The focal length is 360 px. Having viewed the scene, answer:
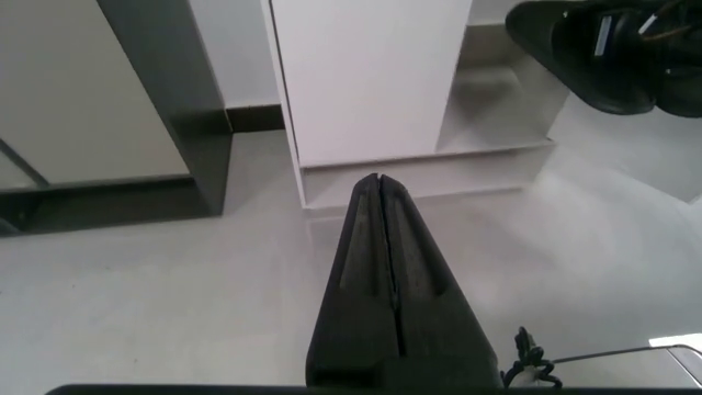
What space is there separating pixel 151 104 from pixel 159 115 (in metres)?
0.021

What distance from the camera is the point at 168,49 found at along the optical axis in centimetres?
56.8

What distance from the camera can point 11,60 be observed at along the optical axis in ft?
1.498

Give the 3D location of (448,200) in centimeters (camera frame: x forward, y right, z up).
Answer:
(82.4, 22.9, 1.2)

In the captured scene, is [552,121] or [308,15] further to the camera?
[552,121]

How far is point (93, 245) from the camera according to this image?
73.6cm

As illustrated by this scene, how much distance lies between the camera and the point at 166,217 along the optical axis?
746 millimetres

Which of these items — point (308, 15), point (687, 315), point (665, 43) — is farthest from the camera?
point (687, 315)

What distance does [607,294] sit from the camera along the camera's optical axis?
70.0cm

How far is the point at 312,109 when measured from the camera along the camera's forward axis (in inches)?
22.99

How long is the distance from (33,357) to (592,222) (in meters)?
1.145

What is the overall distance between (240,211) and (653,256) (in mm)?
905

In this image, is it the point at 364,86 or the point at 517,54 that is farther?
the point at 517,54

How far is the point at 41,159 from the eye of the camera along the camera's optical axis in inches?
23.07

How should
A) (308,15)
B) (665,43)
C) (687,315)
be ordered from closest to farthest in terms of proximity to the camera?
1. (665,43)
2. (308,15)
3. (687,315)

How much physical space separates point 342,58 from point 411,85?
124 millimetres

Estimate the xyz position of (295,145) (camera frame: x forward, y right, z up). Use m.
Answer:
(0.645, -0.098, 0.109)

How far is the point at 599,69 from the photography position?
38.1 cm

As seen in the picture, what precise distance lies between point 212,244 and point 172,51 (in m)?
0.376

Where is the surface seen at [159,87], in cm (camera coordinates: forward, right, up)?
(53.0, -28.7, 17.9)

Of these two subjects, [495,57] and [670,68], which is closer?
[670,68]

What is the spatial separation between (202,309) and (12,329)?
0.338 metres

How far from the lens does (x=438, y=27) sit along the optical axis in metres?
0.503
